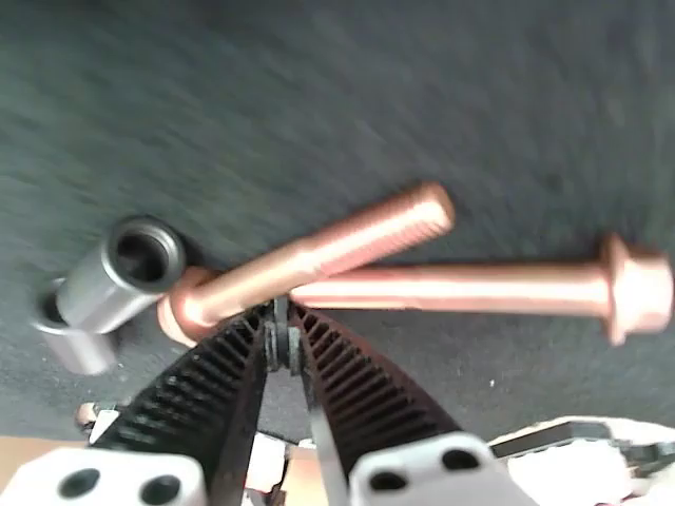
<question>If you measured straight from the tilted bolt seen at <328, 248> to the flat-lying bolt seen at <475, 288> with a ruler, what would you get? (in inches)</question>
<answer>Somewhere around 1.5 inches.</answer>
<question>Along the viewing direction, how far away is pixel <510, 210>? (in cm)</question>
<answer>Somewhere near 10.8 centimetres.</answer>
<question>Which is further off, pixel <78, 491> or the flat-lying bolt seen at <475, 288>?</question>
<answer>The flat-lying bolt seen at <475, 288> is more distant.</answer>
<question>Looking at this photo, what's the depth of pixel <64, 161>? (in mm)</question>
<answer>Approximately 112 millimetres.</answer>
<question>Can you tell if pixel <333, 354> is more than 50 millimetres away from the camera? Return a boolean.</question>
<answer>true</answer>
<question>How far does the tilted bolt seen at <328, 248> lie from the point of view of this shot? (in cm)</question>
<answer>The tilted bolt seen at <328, 248> sits about 11.5 centimetres away.</answer>
